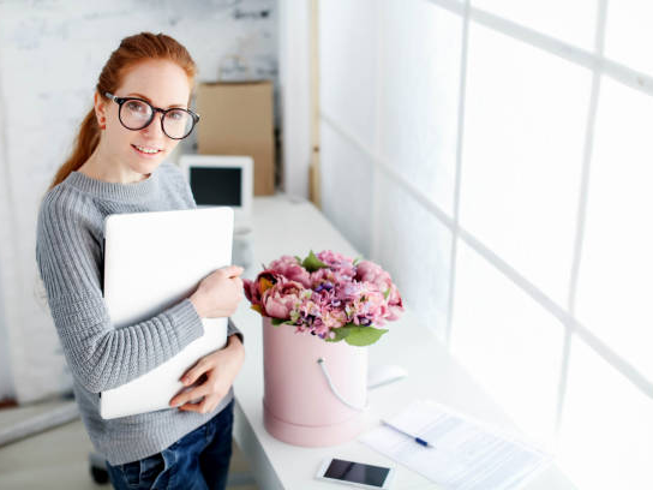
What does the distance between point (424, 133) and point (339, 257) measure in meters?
0.62

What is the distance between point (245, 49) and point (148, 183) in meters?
1.50

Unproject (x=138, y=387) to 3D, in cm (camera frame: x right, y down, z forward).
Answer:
(-31, 24, 131)

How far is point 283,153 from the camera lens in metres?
2.85

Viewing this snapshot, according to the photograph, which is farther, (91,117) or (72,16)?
(72,16)

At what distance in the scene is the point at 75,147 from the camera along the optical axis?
1.42m

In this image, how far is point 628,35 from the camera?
1214 millimetres

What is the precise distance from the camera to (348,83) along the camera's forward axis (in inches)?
98.0

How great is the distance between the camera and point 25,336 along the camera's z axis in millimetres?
2746

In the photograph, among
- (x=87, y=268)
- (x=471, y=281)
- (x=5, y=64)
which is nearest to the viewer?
(x=87, y=268)

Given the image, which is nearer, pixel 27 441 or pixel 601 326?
pixel 601 326

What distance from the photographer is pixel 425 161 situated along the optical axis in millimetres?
1981

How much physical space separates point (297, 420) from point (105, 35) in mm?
1585

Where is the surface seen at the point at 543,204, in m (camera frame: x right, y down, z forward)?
(0.40, -0.07, 1.48)

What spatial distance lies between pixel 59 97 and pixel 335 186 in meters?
0.94

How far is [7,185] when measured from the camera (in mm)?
2569

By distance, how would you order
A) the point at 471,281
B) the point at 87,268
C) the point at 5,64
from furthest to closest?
the point at 5,64 → the point at 471,281 → the point at 87,268

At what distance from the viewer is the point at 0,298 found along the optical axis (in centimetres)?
272

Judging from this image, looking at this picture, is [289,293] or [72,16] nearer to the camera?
[289,293]

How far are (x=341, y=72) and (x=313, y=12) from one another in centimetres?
25

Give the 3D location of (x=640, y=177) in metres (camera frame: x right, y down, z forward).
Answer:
(0.48, -0.10, 1.21)

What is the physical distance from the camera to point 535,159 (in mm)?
1493

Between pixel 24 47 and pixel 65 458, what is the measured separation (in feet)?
4.25
